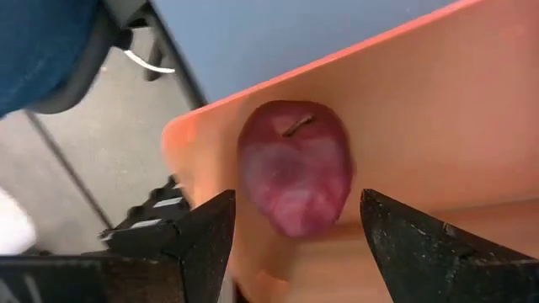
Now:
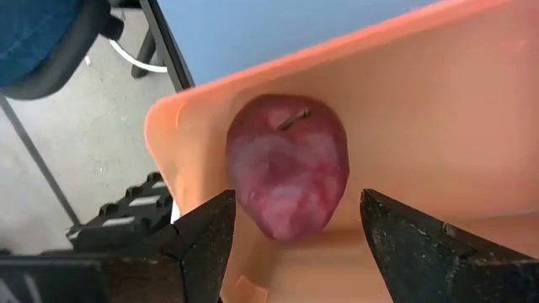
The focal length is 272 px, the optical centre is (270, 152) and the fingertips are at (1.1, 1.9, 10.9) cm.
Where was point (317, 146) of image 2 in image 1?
[321, 150]
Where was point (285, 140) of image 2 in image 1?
[291, 146]
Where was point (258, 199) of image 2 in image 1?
[269, 201]
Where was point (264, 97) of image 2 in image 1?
[270, 104]
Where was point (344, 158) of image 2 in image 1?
[347, 160]
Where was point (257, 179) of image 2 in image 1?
[267, 184]
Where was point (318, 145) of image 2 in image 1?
[322, 149]
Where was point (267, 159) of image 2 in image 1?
[275, 165]
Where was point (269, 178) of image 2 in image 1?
[277, 182]
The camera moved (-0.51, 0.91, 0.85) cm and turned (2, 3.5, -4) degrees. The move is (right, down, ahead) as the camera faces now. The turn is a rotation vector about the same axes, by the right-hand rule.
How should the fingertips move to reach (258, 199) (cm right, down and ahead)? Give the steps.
In image 1: (269, 201)
Lens distortion: small, but the point shifts too little to triangulate reliably
Depth ≈ 13.9 cm
Right of the camera = (x - centre x) · depth / focal length = (258 - 270) · 13.9 / 272 = -0.6 cm
Down from the camera = (y - centre y) · depth / focal length = (199 - 152) · 13.9 / 272 = 2.4 cm
From the fingertips = (right, down, depth) - fingertips = (-0.6, 2.4, 13.9) - (1.1, 1.9, 10.9) = (-1.7, 0.5, 3.0) cm
Between the fingers? no
